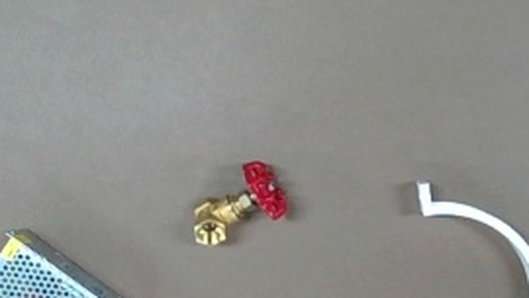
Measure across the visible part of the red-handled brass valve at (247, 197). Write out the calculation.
Actual size ≈ 7.1 cm
Opposite edges: (195, 219), (276, 185)
Size in the image = √((276 - 195)² + (219 - 185)²) = 88 px
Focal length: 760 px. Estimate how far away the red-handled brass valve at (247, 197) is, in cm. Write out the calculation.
Distance from the camera = focal length × actual size / size in the image = 760 × 7.1 / 88 = 61.3 cm
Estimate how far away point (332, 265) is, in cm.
63.3
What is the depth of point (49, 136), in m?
0.636
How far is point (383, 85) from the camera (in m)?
0.611
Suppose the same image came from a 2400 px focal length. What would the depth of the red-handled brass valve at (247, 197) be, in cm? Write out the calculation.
Distance from the camera = focal length × actual size / size in the image = 2400 × 7.1 / 88 = 193.6 cm
